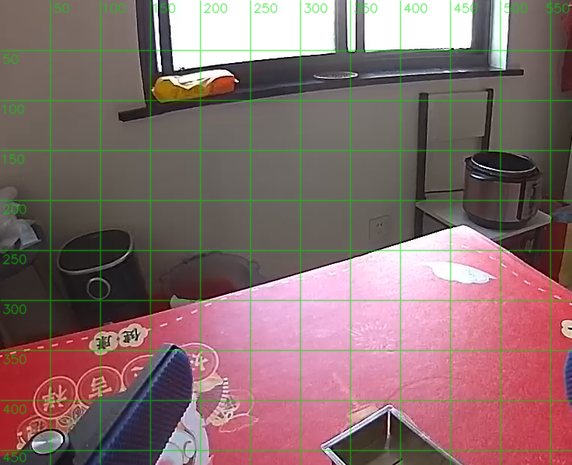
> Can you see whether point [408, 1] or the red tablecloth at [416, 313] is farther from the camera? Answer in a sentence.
Point [408, 1] is deeper.
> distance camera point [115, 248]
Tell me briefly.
Maybe 126 cm.
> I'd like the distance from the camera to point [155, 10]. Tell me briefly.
Maybe 126 cm.
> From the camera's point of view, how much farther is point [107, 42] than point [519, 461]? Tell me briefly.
by 75 cm
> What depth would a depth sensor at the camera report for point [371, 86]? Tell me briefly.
Maybe 149 cm.
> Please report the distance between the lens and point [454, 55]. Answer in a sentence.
The depth is 172 cm.
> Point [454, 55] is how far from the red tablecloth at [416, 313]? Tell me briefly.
Best guess: 144 cm.
